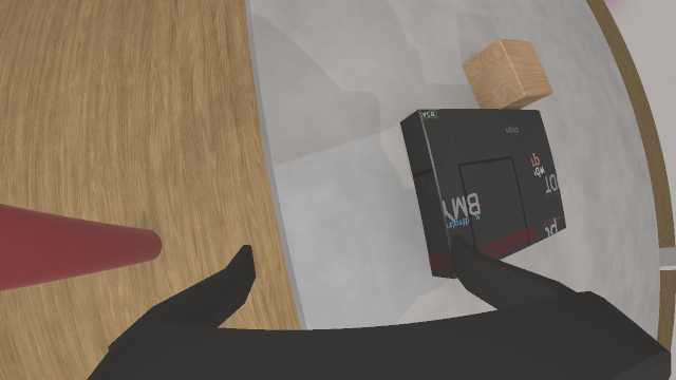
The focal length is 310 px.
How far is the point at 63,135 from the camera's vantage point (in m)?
0.707

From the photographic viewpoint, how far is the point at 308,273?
6.53 inches

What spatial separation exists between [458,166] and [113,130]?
38.32 inches

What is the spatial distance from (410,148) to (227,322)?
0.810 metres

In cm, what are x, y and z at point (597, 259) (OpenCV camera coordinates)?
(29.4, 7.8, 26.2)

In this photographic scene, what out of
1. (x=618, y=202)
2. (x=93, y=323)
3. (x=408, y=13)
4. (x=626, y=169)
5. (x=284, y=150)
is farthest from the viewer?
(x=93, y=323)

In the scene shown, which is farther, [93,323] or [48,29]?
[48,29]

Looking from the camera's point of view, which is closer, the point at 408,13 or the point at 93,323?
the point at 408,13

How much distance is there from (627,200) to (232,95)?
1001 mm

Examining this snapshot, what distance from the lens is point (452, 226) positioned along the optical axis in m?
0.171

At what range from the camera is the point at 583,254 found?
0.826 feet

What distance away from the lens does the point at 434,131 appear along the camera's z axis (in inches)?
6.98

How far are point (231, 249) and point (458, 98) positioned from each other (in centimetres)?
76.7

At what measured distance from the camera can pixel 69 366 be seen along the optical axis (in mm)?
597

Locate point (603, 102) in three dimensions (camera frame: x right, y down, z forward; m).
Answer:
(0.389, -0.128, 0.328)

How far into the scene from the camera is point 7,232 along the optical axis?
6.56 inches

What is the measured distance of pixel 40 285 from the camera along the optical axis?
2.015 feet
